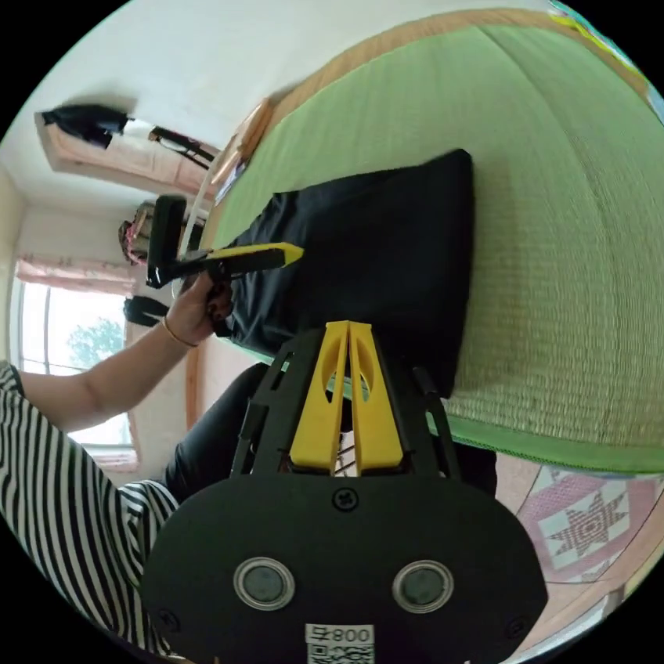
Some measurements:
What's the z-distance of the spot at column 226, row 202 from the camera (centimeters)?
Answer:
The spot at column 226, row 202 sits about 99.1 centimeters away.
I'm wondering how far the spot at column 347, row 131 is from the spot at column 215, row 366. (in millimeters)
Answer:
The distance is about 3348 millimeters.
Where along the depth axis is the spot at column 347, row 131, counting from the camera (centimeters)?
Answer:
The camera is 37.9 centimeters from the spot at column 347, row 131.
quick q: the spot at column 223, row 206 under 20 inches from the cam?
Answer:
No.
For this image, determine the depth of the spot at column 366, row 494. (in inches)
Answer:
1.8 inches or so.
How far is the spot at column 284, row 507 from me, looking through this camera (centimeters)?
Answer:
That's 4.4 centimeters.
